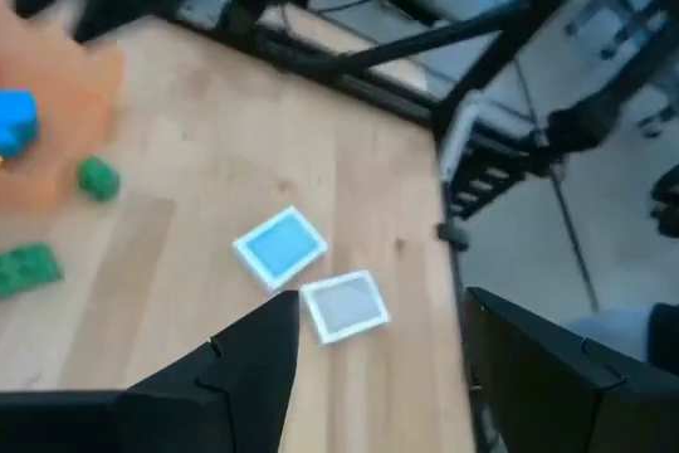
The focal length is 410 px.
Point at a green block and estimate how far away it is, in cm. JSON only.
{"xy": [18, 269], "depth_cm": 32.2}
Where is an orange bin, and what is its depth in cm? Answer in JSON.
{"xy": [71, 76], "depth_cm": 44.1}
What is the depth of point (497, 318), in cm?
8.6
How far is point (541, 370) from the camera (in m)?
0.07
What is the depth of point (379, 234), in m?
0.55
